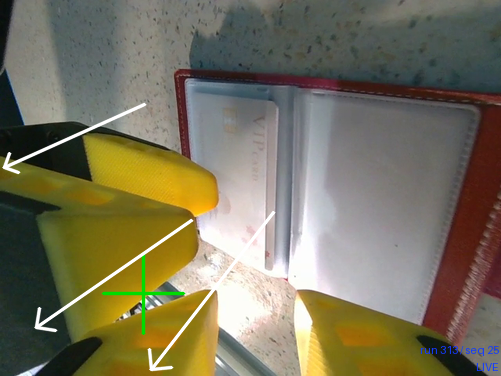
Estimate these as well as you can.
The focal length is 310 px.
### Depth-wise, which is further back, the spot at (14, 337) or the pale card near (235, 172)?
The pale card near (235, 172).

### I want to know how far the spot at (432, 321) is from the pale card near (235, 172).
About 100 millimetres.

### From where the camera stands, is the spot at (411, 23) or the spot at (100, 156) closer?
The spot at (411, 23).

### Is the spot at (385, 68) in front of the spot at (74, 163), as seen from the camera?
Yes.

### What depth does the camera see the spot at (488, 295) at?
About 97 millimetres.

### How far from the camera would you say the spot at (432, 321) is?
About 106 millimetres.

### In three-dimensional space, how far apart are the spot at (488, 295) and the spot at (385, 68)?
About 80 millimetres.

